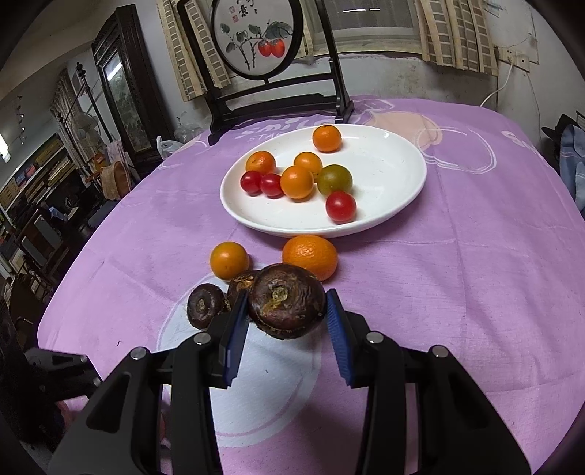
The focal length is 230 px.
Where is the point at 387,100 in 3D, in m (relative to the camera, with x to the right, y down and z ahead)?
(0.235, -0.334, 0.432)

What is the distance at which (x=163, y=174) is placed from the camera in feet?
1.48

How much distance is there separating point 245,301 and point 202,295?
0.298ft

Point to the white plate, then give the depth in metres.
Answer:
(395, 175), 0.247 metres

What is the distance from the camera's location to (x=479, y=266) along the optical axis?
5.59 inches

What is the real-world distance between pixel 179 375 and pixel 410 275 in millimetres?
172

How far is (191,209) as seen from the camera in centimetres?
31.7

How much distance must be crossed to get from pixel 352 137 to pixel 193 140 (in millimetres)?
477

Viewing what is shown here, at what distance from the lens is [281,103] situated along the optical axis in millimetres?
464

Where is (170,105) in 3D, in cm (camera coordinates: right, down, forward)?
(-87.0, -97.3, 126.2)

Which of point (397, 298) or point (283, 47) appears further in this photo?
point (283, 47)

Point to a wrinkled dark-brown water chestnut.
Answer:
(286, 300)

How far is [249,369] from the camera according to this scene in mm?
147

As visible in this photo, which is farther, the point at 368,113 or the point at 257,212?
the point at 368,113

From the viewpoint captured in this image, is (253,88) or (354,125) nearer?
(354,125)

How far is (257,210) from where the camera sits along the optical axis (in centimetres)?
26.1

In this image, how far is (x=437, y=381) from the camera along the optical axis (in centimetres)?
5.0

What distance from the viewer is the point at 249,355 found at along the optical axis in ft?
0.51

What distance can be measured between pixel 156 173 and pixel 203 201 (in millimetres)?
265
